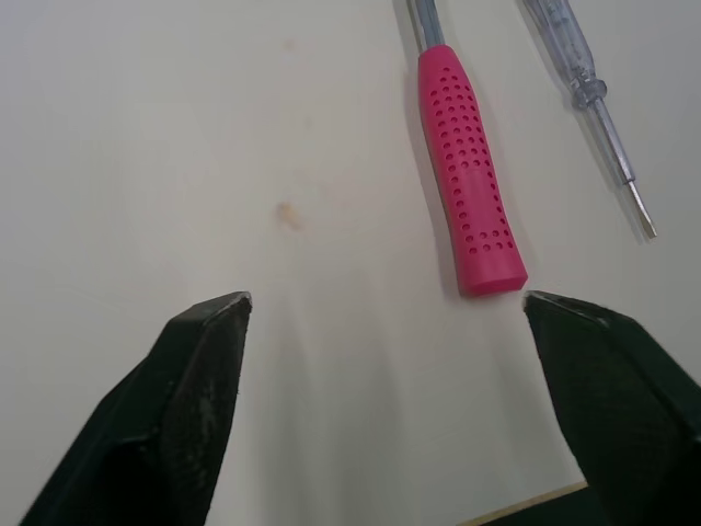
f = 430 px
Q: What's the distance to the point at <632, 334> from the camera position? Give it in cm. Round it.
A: Depth: 7 centimetres.
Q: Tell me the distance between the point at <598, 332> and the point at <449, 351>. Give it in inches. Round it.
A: Around 3 inches, point to point.
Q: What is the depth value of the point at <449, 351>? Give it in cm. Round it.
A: Roughly 15 centimetres from the viewpoint.
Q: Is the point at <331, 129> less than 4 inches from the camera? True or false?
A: False.
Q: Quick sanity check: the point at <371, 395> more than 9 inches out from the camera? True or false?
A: False.
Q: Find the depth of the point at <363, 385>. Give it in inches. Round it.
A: I'd say 6 inches.
